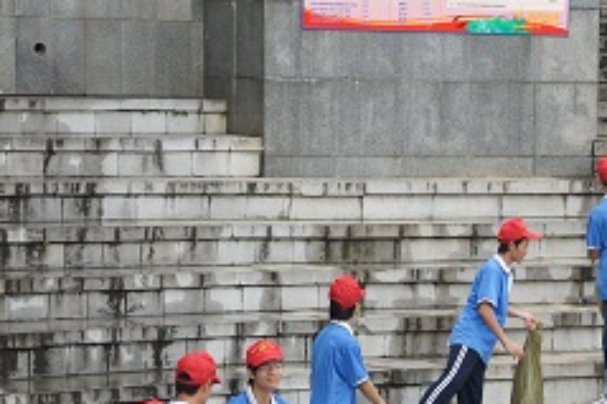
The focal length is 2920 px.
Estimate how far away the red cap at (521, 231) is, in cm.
1830.0
